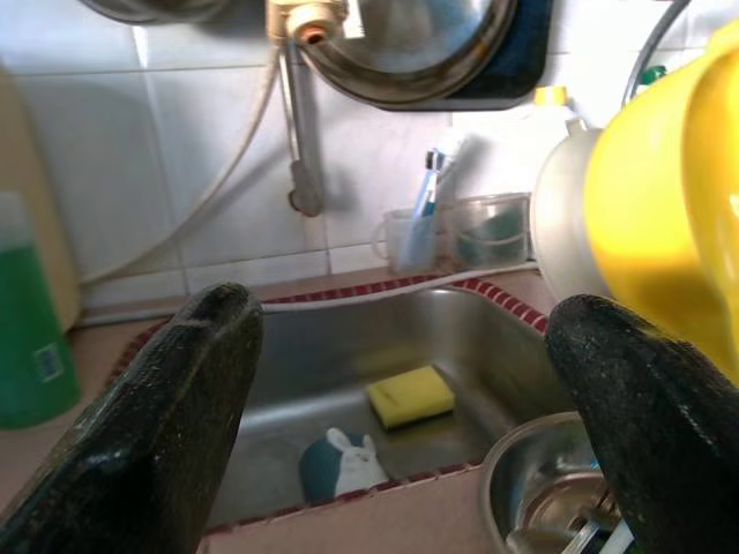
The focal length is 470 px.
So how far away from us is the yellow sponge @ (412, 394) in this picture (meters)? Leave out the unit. 0.590
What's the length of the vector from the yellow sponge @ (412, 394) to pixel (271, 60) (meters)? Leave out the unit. 0.414
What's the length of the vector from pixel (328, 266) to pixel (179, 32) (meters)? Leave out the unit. 0.333
